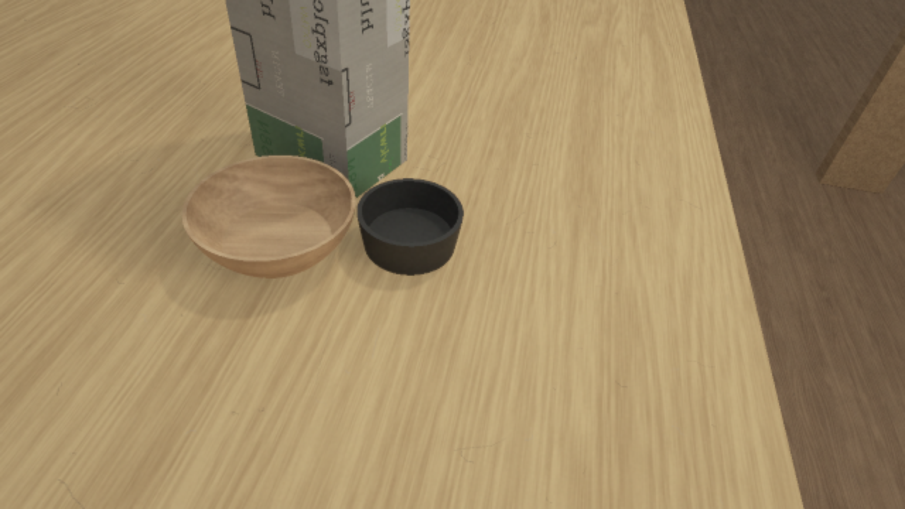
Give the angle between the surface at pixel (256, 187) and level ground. 58°.
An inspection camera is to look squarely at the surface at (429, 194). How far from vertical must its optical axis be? 83°.
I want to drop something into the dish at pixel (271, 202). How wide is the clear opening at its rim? 3 inches.
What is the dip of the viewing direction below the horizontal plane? 43°.
